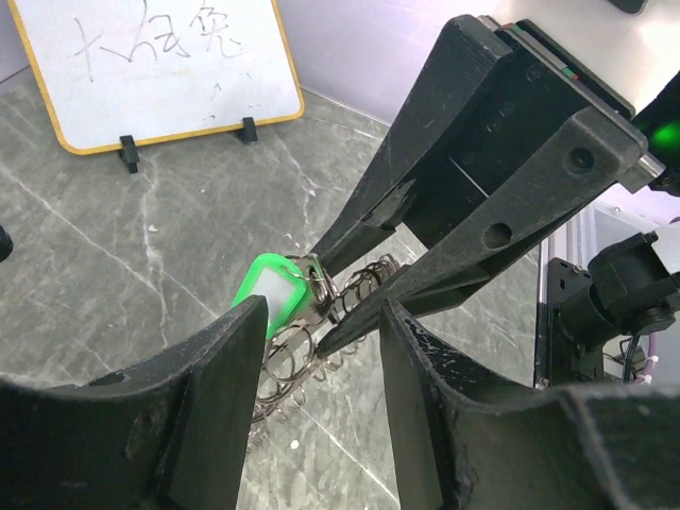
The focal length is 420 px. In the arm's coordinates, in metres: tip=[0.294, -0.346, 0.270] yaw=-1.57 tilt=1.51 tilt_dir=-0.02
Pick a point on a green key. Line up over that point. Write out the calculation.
Green key: at (271, 291)
Going straight down, the gripper lands at: (336, 323)
Offset right in the image: about -0.026 m
Offset up in the image: about 0.006 m
Image right, in the arm's axes = (cos(yaw), sin(yaw)) = (cos(-1.57), sin(-1.57)) = (0.001, -1.000)
Image up, in the arm's axes = (-sin(yaw), cos(yaw)) = (1.000, 0.001)
Move = offset right * image right + offset up * image up = -0.026 * (0.001, -1.000) + 0.006 * (1.000, 0.001) = (0.006, 0.026) m
New position = tip + move = (0.294, -0.346) + (0.006, 0.026) = (0.300, -0.320) m
Distance to move = sqrt(0.006^2 + 0.026^2) = 0.027 m
Lined up already (within 0.02 m)? 0.027 >= 0.02, so no
